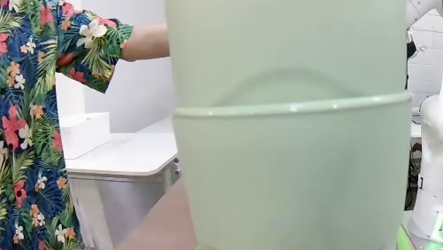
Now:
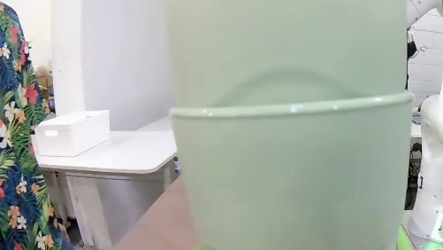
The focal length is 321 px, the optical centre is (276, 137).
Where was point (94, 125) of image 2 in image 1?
[94, 127]
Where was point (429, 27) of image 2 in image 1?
[428, 28]
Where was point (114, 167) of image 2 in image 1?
[115, 168]
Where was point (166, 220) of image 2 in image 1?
[167, 221]
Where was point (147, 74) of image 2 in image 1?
[147, 75]
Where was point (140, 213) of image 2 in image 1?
[141, 214]
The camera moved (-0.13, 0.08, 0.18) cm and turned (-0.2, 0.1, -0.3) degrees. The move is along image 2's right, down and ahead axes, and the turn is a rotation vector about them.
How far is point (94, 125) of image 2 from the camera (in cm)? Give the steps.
Same point in image 1: (94, 127)
Lens distortion: too large to triangulate
Depth by eye ≈ 138.0 cm
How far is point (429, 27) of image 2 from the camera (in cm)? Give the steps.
Same point in image 1: (428, 28)
Lens distortion: too large to triangulate
Depth by eye ≈ 331.5 cm
